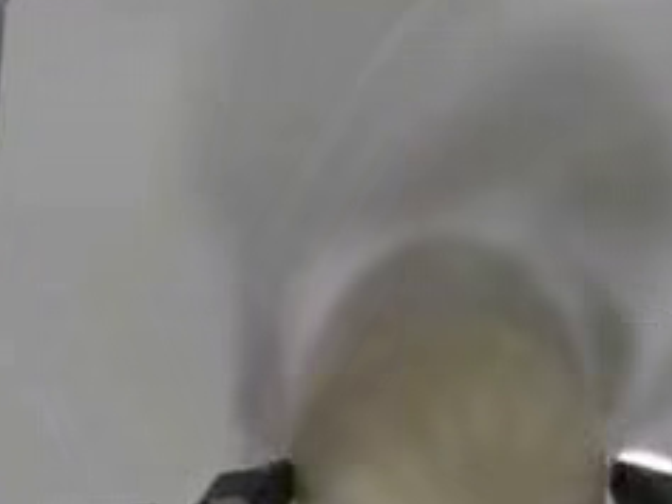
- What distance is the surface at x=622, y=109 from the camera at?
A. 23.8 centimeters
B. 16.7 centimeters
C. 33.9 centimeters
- A
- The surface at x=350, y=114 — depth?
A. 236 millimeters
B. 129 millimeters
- A
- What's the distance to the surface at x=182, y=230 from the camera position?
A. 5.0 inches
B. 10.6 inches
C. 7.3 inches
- B
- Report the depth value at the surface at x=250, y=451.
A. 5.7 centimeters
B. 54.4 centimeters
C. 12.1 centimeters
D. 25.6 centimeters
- D
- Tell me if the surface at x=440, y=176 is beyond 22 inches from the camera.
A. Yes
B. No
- B
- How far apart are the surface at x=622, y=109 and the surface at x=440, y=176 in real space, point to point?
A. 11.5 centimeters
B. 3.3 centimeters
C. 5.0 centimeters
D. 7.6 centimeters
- C
